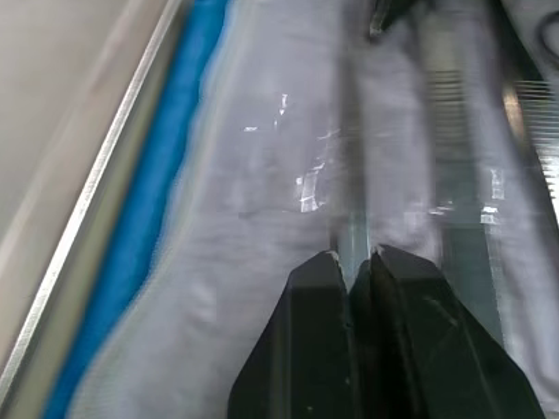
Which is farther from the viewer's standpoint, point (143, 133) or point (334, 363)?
point (143, 133)

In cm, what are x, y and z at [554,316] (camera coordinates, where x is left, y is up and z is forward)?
(-4.9, -1.9, 9.4)

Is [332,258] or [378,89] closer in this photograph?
[332,258]

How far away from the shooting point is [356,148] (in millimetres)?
119

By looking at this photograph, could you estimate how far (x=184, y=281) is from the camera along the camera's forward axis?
10.1 centimetres

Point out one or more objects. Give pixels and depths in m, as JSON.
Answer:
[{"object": "slim silver instrument shaft", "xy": [352, 218], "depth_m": 0.109}]

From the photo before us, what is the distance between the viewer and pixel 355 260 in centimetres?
10.3

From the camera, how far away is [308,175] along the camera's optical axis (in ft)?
0.381

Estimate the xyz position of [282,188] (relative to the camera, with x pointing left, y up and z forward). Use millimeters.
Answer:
(-1, 4, 115)

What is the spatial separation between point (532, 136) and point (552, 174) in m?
0.011

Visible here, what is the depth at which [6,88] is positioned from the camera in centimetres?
16.6

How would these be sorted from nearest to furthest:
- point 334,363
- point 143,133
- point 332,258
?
point 334,363, point 332,258, point 143,133

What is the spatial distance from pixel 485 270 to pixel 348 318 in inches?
1.69

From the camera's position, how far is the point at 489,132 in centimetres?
12.0

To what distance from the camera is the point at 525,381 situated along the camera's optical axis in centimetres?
6.1

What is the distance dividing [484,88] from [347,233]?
54mm

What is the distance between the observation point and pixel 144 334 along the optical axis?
9.4 centimetres
